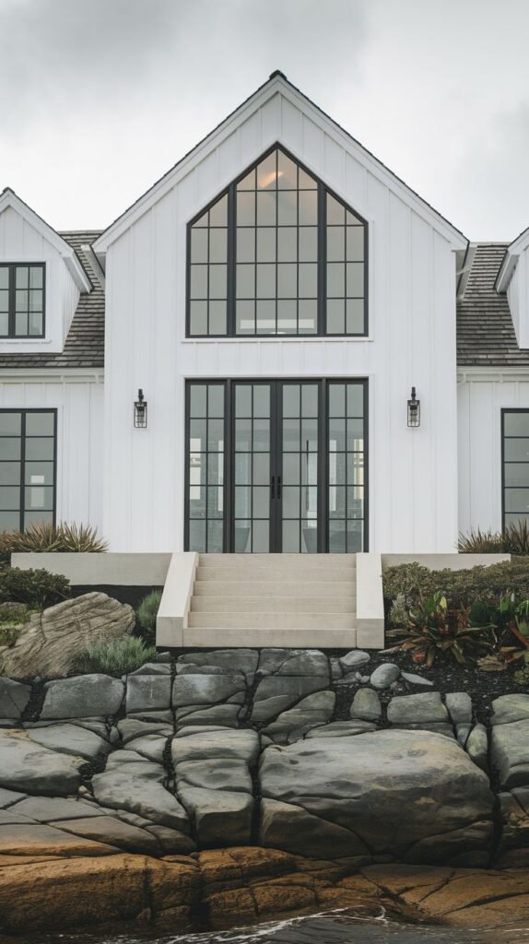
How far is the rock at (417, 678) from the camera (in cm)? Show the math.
Opposite edges: (401, 675), (434, 684)
True span: about 39.5 cm
Apparent span = sqrt((434 - 401)^2 + (684 - 675)^2) = 34 px
Focal length: about 950 px
Distance from the camera = focal length * true span / apparent span = 950 * 39.5 / 34 = 1103.7 cm
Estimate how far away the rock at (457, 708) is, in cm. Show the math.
Opposite edges: (458, 692), (458, 724)
True span: about 35.2 cm
Apparent span = 724 - 692 = 32 px
Distance from the camera = focal length * true span / apparent span = 950 * 35.2 / 32 = 1045.0 cm
